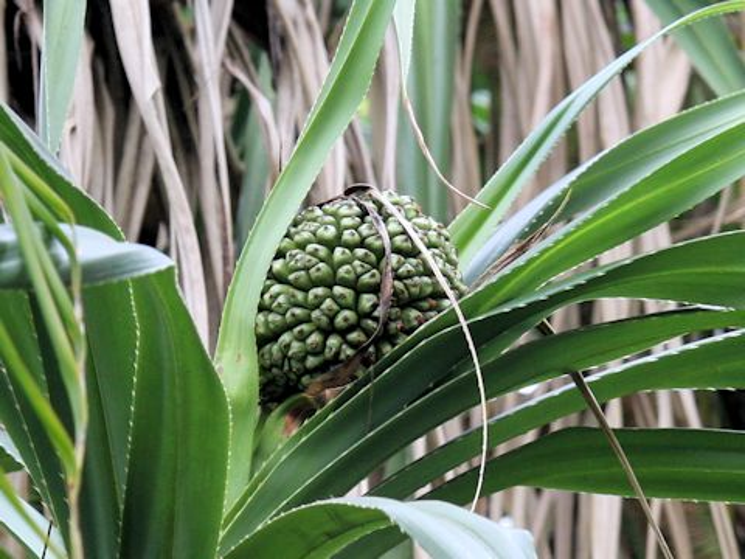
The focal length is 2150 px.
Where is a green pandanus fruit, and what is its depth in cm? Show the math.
Pixel: (348, 291)
Opposite edges: (259, 381), (427, 216)
Size in the image = √((427 - 259)² + (381 - 216)²) = 235 px
True size ≈ 18.5 cm
Distance from the camera = focal length · true size / size in the image = 2150 · 18.5 / 235 = 169.3 cm
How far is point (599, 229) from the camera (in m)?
1.621
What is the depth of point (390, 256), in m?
1.680
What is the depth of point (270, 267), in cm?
172.4
